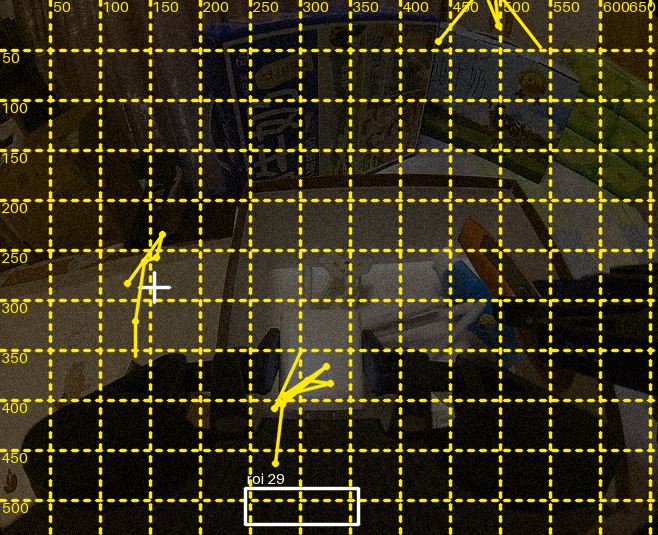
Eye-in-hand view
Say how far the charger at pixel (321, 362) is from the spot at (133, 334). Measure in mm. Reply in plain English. The charger at pixel (321, 362) and the spot at (133, 334) are 613 mm apart.
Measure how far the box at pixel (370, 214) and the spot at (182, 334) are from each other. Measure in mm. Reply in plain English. The vector from the box at pixel (370, 214) to the spot at (182, 334) has a length of 489 mm.
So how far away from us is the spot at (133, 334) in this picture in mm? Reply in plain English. The distance from the camera to the spot at (133, 334) is 572 mm.
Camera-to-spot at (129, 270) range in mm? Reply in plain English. In this image, the depth of the spot at (129, 270) is roughly 674 mm.
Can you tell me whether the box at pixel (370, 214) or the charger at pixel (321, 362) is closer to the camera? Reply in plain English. Of the box at pixel (370, 214) and the charger at pixel (321, 362), the shallower in depth is the charger.
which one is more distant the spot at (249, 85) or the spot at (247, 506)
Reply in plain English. Out of the spot at (249, 85) and the spot at (247, 506), the one further from the camera is the spot at (249, 85).
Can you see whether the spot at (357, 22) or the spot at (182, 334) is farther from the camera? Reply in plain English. Of the spot at (357, 22) and the spot at (182, 334), the one with the larger depth is the spot at (182, 334).
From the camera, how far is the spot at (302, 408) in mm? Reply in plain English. The z-distance from the camera to the spot at (302, 408) is 123 mm.
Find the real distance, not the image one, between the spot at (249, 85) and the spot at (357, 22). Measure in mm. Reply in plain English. Straight-line distance, the spot at (249, 85) to the spot at (357, 22): 126 mm.
